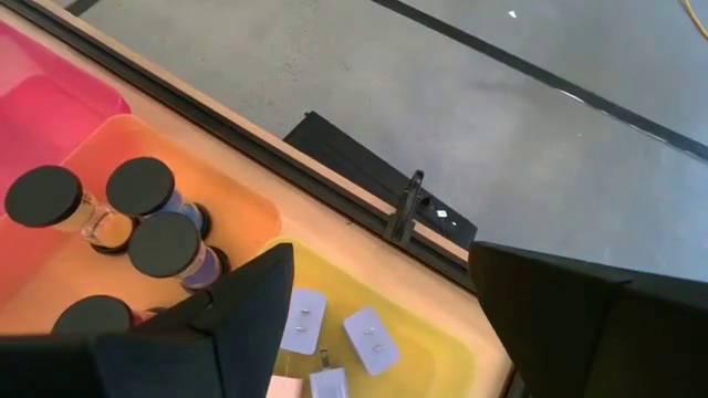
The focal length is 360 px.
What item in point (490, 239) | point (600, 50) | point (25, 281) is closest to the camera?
point (25, 281)

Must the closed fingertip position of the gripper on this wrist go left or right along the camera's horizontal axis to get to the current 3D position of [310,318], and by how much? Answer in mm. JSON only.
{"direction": "left", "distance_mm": 42}

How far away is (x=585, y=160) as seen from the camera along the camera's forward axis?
4.601ft

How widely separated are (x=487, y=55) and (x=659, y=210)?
908mm

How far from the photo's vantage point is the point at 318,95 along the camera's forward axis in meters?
1.452

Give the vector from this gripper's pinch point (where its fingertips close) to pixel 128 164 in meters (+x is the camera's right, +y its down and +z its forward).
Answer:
(-0.177, -0.044, 0.157)

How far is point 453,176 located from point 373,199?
1052 mm

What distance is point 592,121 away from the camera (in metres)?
1.473

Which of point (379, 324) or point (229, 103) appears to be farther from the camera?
point (229, 103)

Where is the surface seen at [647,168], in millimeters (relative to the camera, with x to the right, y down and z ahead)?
(1167, -118, 1406)

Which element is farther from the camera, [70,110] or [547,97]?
[547,97]

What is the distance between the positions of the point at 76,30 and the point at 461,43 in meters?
1.510

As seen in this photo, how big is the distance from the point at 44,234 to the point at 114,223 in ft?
0.197

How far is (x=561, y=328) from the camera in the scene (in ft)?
0.222

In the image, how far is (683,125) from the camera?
1.499 meters

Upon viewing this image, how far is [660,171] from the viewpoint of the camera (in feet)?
4.600

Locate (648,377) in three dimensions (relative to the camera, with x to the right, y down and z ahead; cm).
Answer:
(4.2, 2.5, 5.0)

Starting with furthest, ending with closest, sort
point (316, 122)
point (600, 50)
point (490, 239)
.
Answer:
point (600, 50)
point (490, 239)
point (316, 122)

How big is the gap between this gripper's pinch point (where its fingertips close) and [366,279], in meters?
0.242

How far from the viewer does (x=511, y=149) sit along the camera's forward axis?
1.403m

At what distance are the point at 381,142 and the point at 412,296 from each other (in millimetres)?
1092

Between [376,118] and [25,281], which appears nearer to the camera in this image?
[25,281]

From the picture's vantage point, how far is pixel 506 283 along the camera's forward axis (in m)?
0.086

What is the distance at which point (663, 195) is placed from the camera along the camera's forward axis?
4.481 feet

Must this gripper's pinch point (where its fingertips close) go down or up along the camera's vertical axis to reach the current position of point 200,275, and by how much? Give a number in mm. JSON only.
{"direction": "down", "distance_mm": 46}

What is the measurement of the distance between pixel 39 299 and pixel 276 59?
4.498 feet

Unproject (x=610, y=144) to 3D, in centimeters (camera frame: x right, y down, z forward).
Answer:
(104.0, -21.8, 143.7)
